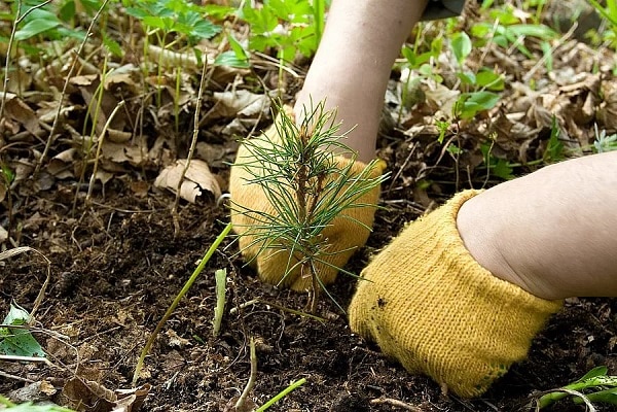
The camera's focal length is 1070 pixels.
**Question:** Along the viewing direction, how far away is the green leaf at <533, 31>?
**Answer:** around 1.184 m

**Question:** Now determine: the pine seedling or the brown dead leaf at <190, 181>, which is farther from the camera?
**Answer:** the brown dead leaf

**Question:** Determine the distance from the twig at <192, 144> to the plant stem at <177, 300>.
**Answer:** around 0.135 m

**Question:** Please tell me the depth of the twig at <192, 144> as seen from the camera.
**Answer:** around 0.758 m

